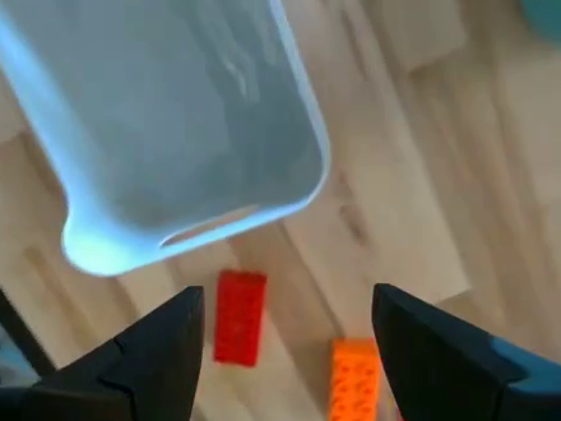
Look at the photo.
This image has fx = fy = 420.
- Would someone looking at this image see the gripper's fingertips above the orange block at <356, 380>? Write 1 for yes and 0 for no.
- 1.
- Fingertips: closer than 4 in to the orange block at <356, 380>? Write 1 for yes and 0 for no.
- 0
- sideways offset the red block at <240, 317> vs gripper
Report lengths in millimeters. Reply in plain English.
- I need to move sideways to line up with the red block at <240, 317>, and the move is 20 mm left.
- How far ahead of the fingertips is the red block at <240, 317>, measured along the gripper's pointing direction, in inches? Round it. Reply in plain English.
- The gripper's remaining advance to be level with the red block at <240, 317> is 6 in.
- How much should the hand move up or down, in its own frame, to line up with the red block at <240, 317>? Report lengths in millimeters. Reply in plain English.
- For the arm to point straight at the red block at <240, 317>, its up/down shift in the tool frame is 98 mm down.
